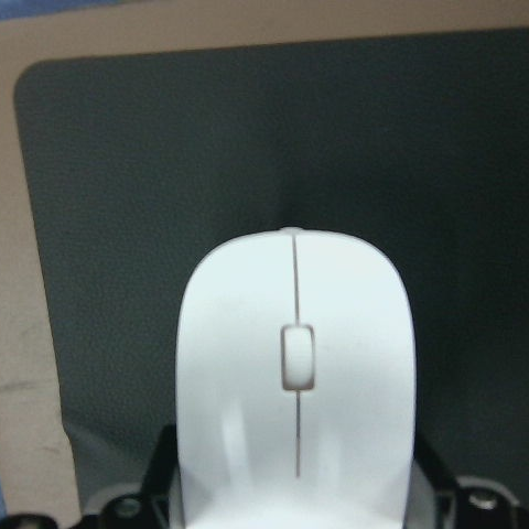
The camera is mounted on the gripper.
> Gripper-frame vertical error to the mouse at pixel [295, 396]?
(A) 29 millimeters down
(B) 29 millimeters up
(B)
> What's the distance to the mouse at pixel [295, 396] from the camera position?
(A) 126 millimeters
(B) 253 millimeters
(A)
